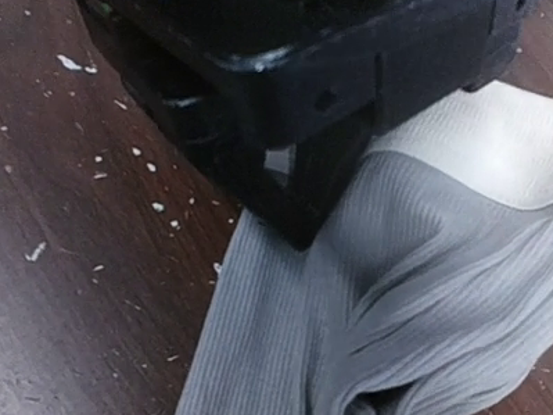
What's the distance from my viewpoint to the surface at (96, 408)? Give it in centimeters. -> 12.8
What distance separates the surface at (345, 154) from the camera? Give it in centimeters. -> 13.2
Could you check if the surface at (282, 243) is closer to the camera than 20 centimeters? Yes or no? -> Yes
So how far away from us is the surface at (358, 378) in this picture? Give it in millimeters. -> 127
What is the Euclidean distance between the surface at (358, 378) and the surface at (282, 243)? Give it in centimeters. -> 5.3
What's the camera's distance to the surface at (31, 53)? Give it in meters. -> 0.163
